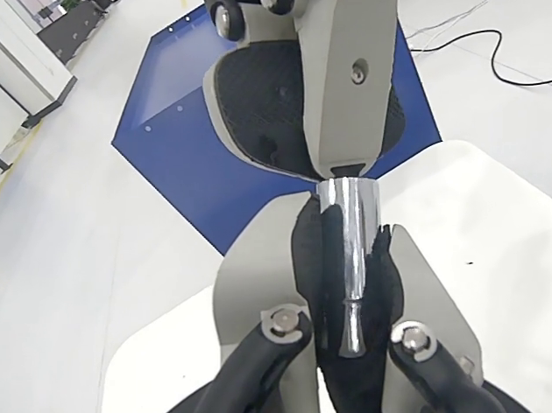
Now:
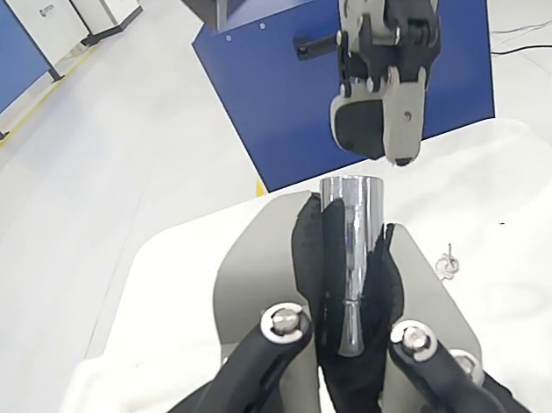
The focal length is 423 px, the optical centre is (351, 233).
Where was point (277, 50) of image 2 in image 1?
[202, 127]
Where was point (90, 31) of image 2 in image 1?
[29, 113]
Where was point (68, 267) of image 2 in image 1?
[56, 364]
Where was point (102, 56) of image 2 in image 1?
[47, 134]
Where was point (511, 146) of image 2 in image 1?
[460, 168]
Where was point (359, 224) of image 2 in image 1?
moved
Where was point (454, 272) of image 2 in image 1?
hidden
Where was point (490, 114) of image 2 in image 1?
[435, 138]
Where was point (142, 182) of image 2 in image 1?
[112, 258]
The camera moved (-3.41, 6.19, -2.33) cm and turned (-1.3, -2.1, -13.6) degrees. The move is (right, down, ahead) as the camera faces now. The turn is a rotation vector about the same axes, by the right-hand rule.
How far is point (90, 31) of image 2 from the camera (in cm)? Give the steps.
Same point in image 1: (29, 113)
Lens distortion: too large to triangulate
Depth by eye ≈ 531.2 cm
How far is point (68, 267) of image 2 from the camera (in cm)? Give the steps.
Same point in image 1: (56, 364)
Lens distortion: too large to triangulate
Depth by eye ≈ 177.0 cm
